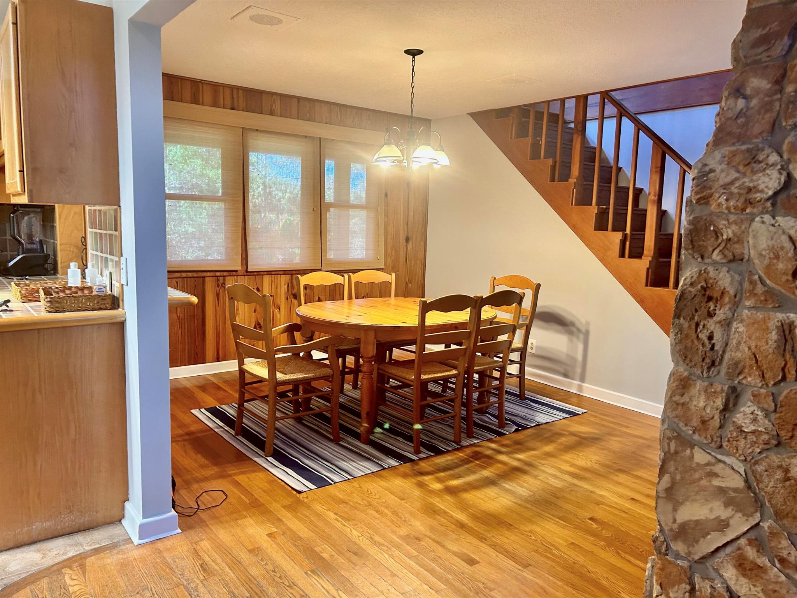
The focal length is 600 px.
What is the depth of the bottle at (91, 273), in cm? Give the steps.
Endpoints: (91, 262), (91, 285)
Real size ≈ 11.0 cm
Size in pixels = 285 - 262 = 23 px
Depth = focal length × real size / size in pixels = 600 × 11.0 / 23 = 287.0 cm
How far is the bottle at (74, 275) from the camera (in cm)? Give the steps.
Endpoints: (74, 261), (74, 286)
Real size ≈ 11.3 cm
Size in pixels = 286 - 261 = 25 px
Depth = focal length × real size / size in pixels = 600 × 11.3 / 25 = 271.2 cm
